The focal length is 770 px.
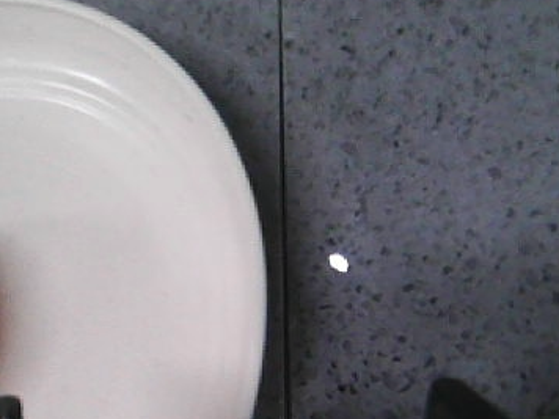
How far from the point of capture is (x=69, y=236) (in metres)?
0.211

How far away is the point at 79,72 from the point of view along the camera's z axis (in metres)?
0.218

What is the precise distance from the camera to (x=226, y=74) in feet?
0.740

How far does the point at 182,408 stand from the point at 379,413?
4.5 centimetres

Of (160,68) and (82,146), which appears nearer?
(160,68)

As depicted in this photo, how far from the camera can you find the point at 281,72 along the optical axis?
0.734 ft

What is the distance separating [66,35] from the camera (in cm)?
21.5

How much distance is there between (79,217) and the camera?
0.212 m

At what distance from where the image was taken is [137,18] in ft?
0.792

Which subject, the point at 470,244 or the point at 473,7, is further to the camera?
the point at 473,7

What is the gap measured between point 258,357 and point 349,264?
0.044 m

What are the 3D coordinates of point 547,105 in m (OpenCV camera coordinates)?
(0.066, -0.026, 0.201)

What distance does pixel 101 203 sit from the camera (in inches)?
8.34

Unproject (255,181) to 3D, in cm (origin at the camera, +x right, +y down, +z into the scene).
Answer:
(-0.7, -0.8, 20.9)

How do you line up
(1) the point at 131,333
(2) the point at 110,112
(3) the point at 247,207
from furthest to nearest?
(2) the point at 110,112 > (1) the point at 131,333 > (3) the point at 247,207

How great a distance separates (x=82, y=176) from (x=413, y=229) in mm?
93

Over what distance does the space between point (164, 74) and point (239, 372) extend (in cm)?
7.9

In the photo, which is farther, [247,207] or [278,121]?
[278,121]

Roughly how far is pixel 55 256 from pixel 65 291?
0.43 inches

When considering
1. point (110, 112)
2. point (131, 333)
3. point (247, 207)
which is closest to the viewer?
point (247, 207)

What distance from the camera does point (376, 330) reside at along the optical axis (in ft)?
0.609

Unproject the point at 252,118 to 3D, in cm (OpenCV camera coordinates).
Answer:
(-0.8, -2.5, 21.7)

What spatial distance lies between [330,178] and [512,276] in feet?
0.168
